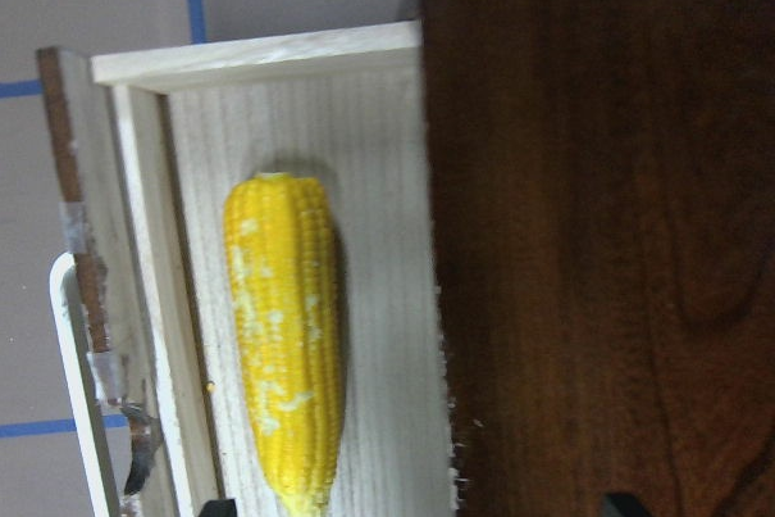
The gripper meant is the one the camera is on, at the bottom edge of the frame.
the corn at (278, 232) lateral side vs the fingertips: left
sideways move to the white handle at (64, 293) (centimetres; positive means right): -15.6
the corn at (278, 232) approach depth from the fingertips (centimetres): 10.9
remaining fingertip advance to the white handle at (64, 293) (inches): 4.9
